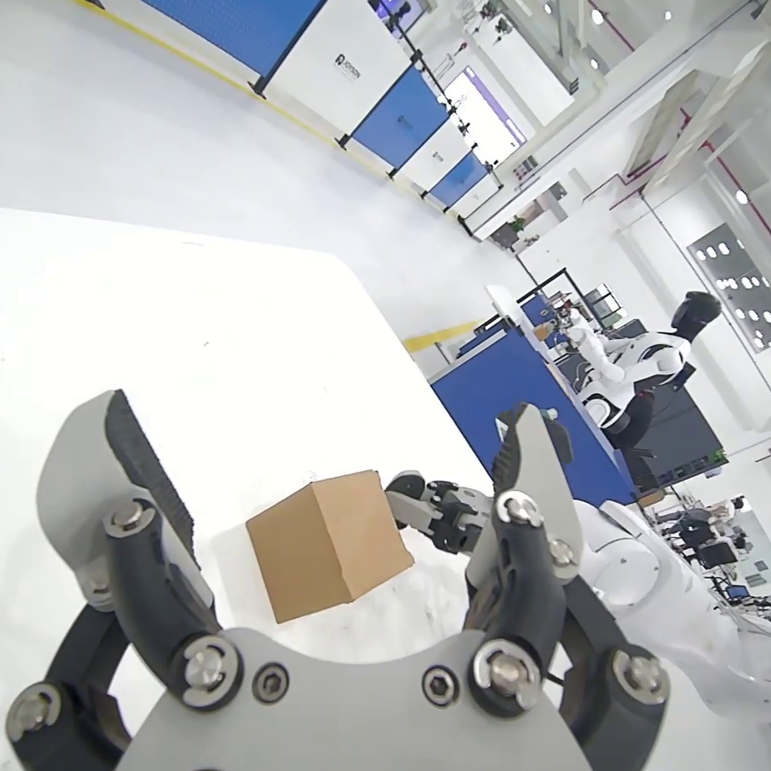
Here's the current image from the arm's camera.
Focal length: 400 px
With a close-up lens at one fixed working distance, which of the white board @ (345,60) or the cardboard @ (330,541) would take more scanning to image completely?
The white board
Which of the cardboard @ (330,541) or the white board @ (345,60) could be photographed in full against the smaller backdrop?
The cardboard
